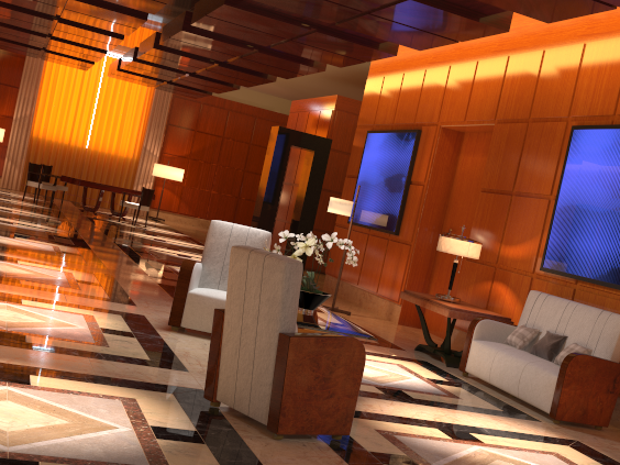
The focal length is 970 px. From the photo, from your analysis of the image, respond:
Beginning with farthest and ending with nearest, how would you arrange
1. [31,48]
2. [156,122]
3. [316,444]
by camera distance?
[156,122]
[31,48]
[316,444]

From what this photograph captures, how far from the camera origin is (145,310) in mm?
9116

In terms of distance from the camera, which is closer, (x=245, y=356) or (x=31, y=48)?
(x=245, y=356)

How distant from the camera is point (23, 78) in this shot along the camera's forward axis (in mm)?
26622

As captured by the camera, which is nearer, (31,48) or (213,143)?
(31,48)

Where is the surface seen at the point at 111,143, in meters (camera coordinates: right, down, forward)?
(-5.38, -2.42, 27.43)

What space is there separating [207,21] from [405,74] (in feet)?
9.90

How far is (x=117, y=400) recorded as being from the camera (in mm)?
5395

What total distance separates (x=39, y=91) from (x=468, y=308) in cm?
1978

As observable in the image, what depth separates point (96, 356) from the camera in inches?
256

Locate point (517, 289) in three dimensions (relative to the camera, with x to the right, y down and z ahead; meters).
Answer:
(2.12, 0.58, 9.83)

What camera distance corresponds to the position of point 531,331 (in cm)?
866

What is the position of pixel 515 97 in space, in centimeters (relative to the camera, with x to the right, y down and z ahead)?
(228, -151, 1072)

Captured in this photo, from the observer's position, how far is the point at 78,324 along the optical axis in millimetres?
7595

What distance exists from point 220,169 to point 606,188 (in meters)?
20.6

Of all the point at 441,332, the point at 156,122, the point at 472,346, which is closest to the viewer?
the point at 472,346

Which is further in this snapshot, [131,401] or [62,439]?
[131,401]

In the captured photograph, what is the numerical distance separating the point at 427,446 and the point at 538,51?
19.5 feet

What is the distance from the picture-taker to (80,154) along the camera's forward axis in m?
27.3

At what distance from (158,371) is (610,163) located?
14.9ft

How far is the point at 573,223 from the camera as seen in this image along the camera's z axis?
8.99 metres

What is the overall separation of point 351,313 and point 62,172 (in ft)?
53.7

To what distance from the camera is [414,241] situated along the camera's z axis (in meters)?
12.6
